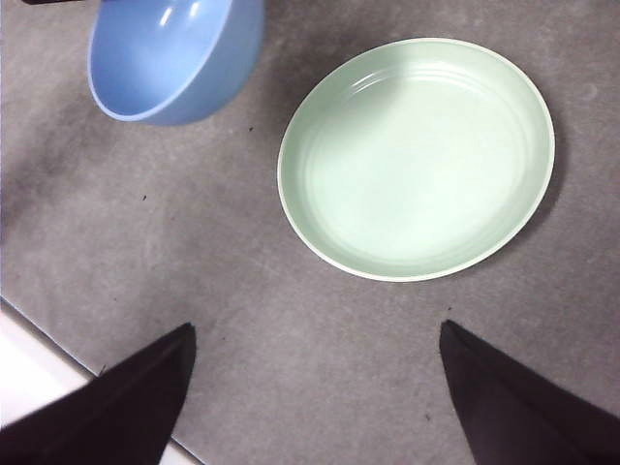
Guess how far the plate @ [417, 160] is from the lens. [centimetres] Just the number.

34.0

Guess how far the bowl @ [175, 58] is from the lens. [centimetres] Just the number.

33.2

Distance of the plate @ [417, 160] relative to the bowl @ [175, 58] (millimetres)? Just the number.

200

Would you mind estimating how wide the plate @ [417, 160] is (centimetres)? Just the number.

19.8

